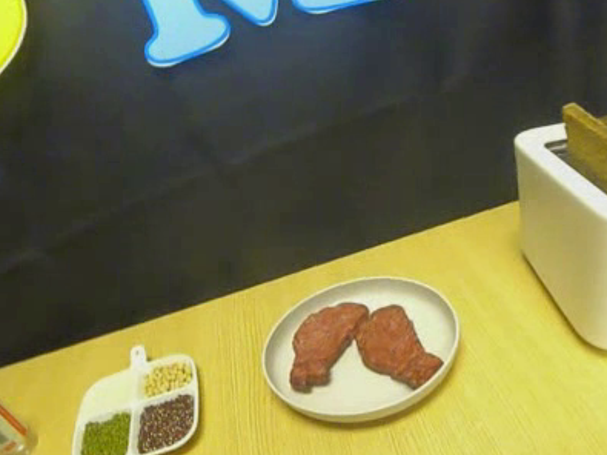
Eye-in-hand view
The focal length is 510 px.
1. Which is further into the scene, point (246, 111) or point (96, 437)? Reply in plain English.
The more distant is point (246, 111).
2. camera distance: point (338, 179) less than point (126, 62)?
no
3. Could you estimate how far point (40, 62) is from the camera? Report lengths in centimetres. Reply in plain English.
Somewhere near 57.6 centimetres.
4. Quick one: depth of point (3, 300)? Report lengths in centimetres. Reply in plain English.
Maybe 66.2 centimetres.
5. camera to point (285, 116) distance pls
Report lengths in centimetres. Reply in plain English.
67.2 centimetres.
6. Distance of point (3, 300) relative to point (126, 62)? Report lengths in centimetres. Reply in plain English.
~44.7 centimetres
